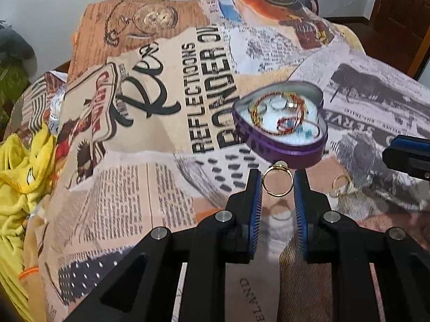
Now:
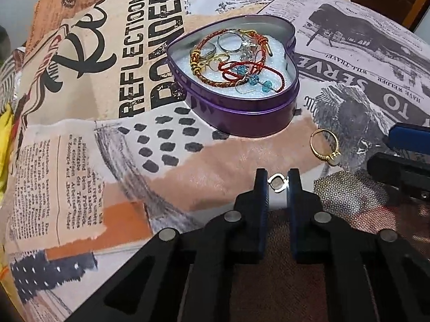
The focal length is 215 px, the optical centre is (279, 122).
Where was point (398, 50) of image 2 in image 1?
[400, 99]
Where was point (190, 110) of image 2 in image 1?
[250, 151]
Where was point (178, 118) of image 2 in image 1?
[242, 156]
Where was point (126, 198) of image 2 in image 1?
[213, 207]
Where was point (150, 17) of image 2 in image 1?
[204, 72]
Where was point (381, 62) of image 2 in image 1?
[386, 112]
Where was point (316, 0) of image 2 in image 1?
[336, 60]
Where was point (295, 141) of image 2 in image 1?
[325, 172]
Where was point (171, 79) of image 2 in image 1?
[232, 127]
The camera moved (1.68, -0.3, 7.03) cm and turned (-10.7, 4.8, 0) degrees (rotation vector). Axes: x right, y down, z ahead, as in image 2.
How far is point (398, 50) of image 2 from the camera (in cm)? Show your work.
In image 1: (400, 99)
Lens distortion: too large to triangulate
Depth by eye ≈ 20.8 cm
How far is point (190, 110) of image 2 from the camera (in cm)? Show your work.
In image 1: (250, 151)
Lens distortion: too large to triangulate
Depth by eye ≈ 14.5 cm
